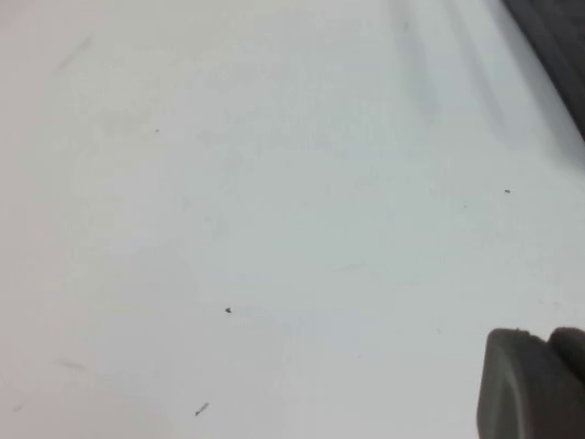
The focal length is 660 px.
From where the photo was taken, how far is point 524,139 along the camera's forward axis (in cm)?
33.8

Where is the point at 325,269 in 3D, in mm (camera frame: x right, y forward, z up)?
(13, 270, -20)

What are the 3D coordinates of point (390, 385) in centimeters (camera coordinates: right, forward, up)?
(3.3, 22.8, -5.7)

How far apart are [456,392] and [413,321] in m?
0.033

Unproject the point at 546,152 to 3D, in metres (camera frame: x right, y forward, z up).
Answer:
(0.124, 0.330, 0.033)

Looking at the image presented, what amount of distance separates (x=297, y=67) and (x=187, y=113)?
0.077 m

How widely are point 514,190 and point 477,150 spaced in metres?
0.032

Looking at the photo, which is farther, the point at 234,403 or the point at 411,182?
the point at 411,182

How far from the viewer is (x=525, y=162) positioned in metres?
0.324

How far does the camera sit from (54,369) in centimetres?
22.9

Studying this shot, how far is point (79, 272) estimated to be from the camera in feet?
0.863

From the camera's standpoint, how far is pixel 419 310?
0.254 metres

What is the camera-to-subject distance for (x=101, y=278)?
10.29 inches

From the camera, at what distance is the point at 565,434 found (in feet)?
0.264

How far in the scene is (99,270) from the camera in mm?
264

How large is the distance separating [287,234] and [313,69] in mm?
140

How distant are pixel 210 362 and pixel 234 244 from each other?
6.2 centimetres

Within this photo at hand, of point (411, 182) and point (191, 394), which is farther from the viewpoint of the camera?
point (411, 182)

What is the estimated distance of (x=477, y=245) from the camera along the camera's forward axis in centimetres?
28.0

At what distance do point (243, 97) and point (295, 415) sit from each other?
199 millimetres
